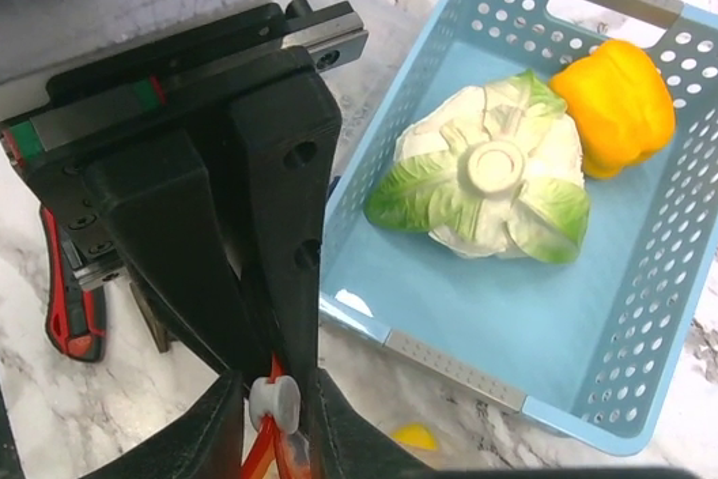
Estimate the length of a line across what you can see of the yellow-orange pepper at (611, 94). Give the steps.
Real size: about 8.0 cm
Endpoints: (594, 51), (639, 161)
Apparent size = sqrt((639 - 594)^2 + (161 - 51)^2) = 119 px
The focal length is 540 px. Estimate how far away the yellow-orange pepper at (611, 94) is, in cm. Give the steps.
Depth = focal length * real size / apparent size = 540 * 8.0 / 119 = 36.3 cm
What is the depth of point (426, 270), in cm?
38.7
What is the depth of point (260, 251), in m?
0.130
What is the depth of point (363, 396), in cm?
36.5
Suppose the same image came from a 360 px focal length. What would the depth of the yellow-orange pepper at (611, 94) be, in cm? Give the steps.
Depth = focal length * real size / apparent size = 360 * 8.0 / 119 = 24.2 cm
